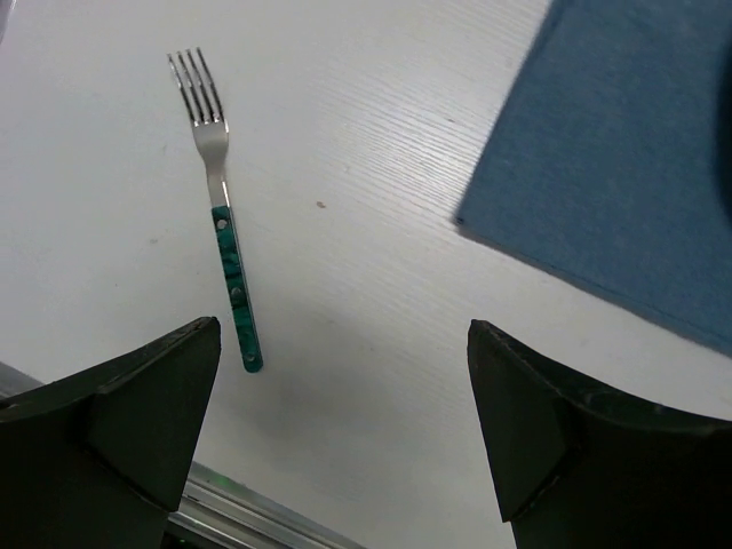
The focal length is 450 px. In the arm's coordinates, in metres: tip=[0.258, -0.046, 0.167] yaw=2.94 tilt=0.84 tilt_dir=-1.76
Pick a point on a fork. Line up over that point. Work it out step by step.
Fork: pixel (189, 68)
Spot straight below the gripper: (355, 292)
Gap right in the image: about -0.114 m
Gap up in the image: about 0.152 m
Image right, in the arm's axes = (cos(yaw), sin(yaw)) = (cos(2.94), sin(2.94)) = (-0.980, 0.200)
Image up, in the arm's axes = (-sin(yaw), cos(yaw)) = (-0.200, -0.980)
Move = gap right * image right + gap up * image up = -0.114 * (-0.980, 0.200) + 0.152 * (-0.200, -0.980) = (0.081, -0.172) m
Goal = tip + move = (0.258, -0.046) + (0.081, -0.172) = (0.339, -0.218) m
Length of the move = sqrt(0.081^2 + (-0.172)^2) = 0.190 m
Already lined up (within 0.02 m)? 0.190 >= 0.02, so no
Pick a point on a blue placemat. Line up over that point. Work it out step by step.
Blue placemat: pixel (601, 183)
Spot straight below the gripper: (355, 292)
Gap right in the image: about 0.158 m
Gap up in the image: about 0.072 m
Image right, in the arm's axes = (cos(yaw), sin(yaw)) = (cos(2.94), sin(2.94)) = (-0.980, 0.200)
Image up, in the arm's axes = (-sin(yaw), cos(yaw)) = (-0.200, -0.980)
Move = gap right * image right + gap up * image up = 0.158 * (-0.980, 0.200) + 0.072 * (-0.200, -0.980) = (-0.169, -0.039) m
Goal = tip + move = (0.258, -0.046) + (-0.169, -0.039) = (0.089, -0.085) m
Length of the move = sqrt((-0.169)^2 + (-0.039)^2) = 0.173 m
Already lined up (within 0.02 m)? 0.173 >= 0.02, so no
